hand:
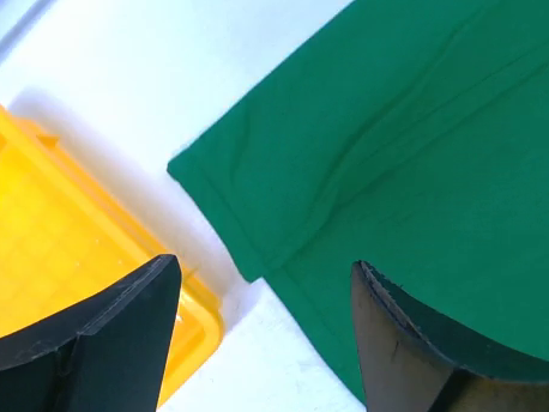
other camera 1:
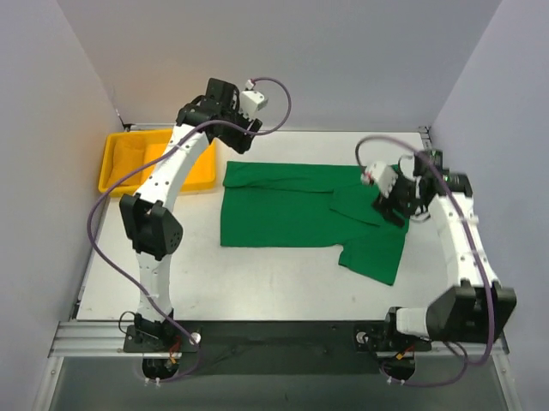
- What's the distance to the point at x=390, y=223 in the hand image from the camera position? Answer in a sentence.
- Judging by eye, the point at x=390, y=223 in the hand image is 34.4 cm from the camera.
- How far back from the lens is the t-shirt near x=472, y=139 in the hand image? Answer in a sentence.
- The t-shirt near x=472, y=139 in the hand image lies at roughly 32.6 cm from the camera.
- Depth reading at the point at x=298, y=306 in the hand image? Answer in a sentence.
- The range from the camera to the point at x=298, y=306 in the hand image is 36.2 cm.
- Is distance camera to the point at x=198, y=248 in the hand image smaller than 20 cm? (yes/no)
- No
